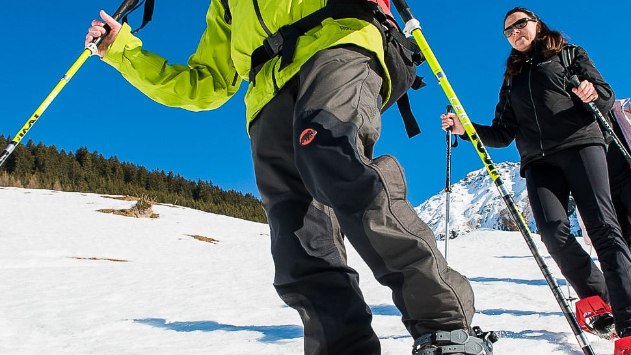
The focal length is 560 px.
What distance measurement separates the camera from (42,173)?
48.0 m

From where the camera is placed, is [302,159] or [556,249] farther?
[556,249]

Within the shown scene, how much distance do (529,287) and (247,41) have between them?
4.99 m

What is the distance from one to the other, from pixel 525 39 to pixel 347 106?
8.30ft

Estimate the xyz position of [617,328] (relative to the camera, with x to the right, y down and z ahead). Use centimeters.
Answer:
(159, 79, 296)

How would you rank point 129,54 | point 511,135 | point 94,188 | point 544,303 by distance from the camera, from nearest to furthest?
1. point 129,54
2. point 511,135
3. point 544,303
4. point 94,188

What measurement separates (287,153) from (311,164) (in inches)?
14.3

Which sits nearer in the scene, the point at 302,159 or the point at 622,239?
the point at 302,159

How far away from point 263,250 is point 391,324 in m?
7.93

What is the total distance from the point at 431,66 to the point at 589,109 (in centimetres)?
214

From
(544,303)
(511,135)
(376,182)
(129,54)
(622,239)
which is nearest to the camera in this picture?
(376,182)

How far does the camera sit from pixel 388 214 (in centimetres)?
177

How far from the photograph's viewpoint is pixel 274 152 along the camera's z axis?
7.18ft

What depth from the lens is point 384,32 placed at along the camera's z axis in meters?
2.18

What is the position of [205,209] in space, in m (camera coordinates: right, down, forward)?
(-8.74, 2.46, 44.28)

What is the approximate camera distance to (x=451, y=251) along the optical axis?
36.5 ft

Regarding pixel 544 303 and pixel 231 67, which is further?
pixel 544 303

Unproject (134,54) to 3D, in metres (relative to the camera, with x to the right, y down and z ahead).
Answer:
(-0.91, -0.62, 2.79)

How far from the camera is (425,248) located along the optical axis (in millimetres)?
1793

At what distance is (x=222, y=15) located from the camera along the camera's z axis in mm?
2842

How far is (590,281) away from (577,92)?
1.17 m

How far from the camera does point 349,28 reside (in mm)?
2070

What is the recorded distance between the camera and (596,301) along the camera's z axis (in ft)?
11.2
